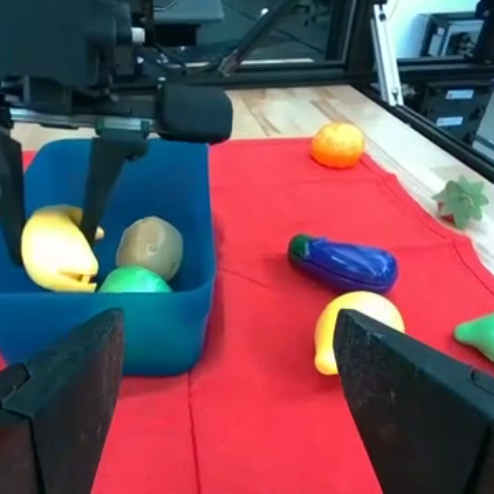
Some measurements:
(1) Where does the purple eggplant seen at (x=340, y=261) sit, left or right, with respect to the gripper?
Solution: Right
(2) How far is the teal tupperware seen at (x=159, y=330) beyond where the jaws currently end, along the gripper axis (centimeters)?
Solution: About 9.3 centimeters
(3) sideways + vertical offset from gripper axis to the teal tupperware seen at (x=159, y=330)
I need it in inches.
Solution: 1.0 inches left, 2.1 inches down
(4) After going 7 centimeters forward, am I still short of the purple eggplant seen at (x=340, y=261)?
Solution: Yes
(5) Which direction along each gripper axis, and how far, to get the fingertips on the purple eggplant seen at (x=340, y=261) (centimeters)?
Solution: 8.5 centimeters right, 4.8 centimeters down, 17.0 centimeters forward
